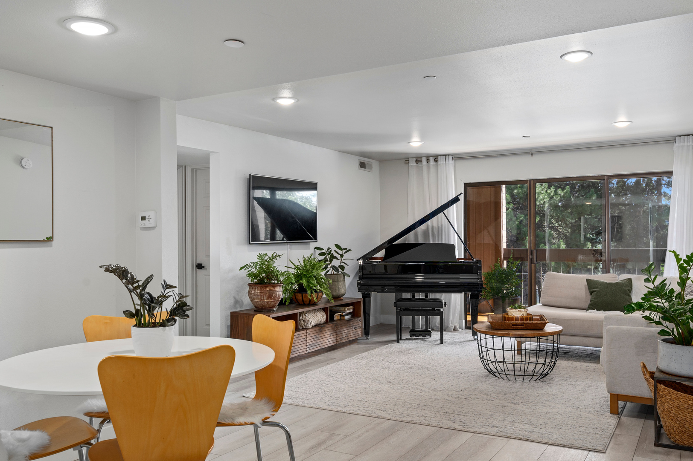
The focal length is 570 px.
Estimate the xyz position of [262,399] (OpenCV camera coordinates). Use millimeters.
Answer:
(-387, 781, 2612)

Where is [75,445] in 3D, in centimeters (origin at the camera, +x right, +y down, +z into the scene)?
(-103, 82, 216)

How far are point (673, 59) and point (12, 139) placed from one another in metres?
3.96

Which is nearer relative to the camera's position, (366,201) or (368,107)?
(368,107)

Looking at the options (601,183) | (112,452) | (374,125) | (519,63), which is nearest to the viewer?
(112,452)

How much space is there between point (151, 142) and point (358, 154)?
4.09 metres

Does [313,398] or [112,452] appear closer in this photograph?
[112,452]

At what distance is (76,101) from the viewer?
3520 mm

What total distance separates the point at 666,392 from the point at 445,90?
253 cm

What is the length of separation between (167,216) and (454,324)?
4785 mm

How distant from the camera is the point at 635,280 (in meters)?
6.08

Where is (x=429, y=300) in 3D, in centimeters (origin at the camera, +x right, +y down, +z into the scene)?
(101, 85, 679)

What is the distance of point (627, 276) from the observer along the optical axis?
20.2 ft

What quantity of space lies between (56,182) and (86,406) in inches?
57.3

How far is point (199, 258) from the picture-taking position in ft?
20.6

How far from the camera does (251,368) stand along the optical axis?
214cm

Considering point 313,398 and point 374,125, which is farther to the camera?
point 374,125

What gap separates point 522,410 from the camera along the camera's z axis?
155 inches

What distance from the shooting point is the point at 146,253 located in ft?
12.4

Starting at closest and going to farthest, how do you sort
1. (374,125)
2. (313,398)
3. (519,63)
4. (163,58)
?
1. (163,58)
2. (519,63)
3. (313,398)
4. (374,125)

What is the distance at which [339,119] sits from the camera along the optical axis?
538 centimetres

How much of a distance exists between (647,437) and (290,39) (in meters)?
3.09

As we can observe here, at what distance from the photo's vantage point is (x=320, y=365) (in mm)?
5493
